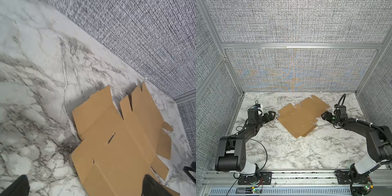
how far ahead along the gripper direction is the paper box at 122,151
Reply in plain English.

15.3 centimeters or so.

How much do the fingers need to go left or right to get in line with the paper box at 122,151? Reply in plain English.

I'd say 9.1 centimeters to the right.

